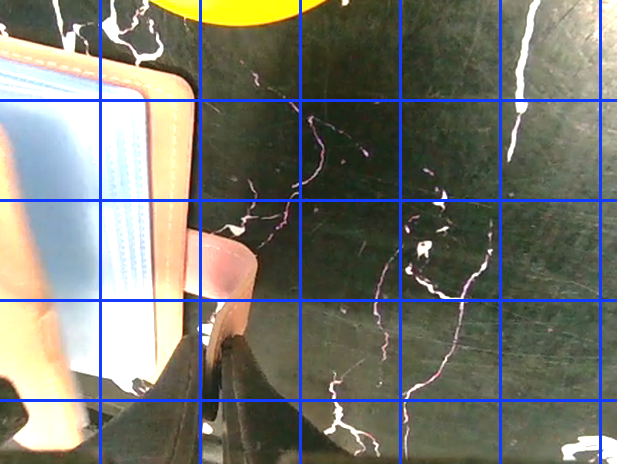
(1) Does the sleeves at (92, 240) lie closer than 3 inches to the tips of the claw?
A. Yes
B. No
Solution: A
